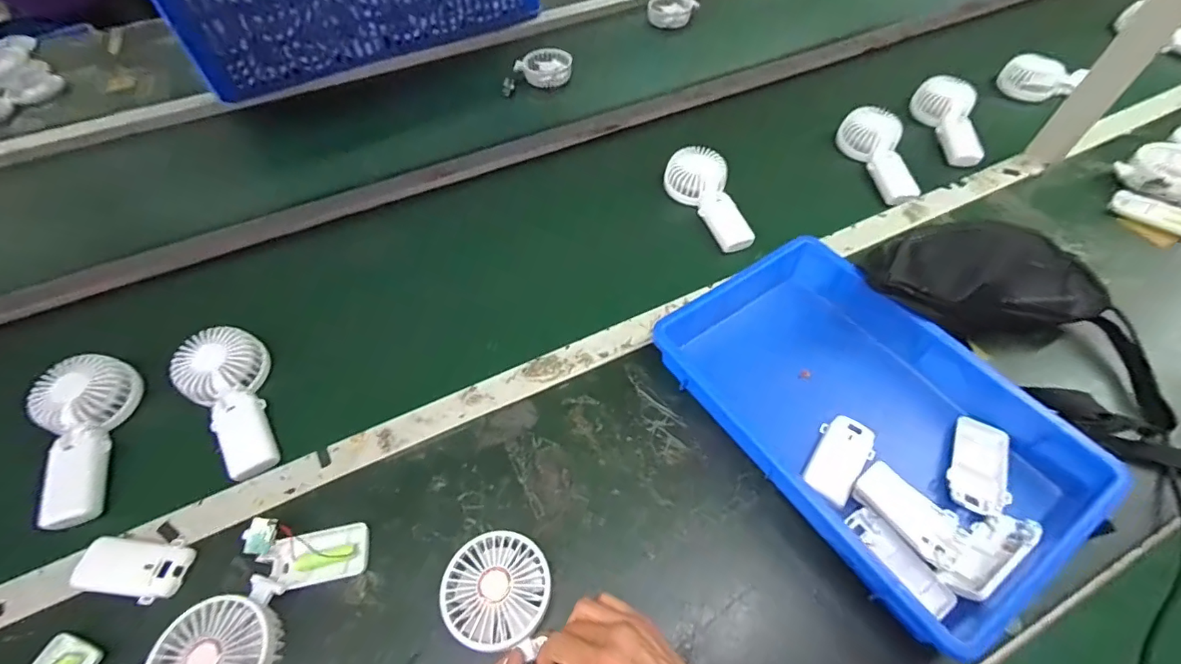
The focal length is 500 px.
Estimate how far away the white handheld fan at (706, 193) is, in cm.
70.9
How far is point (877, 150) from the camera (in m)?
0.739
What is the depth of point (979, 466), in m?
0.472
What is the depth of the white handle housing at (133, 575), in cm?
46.3
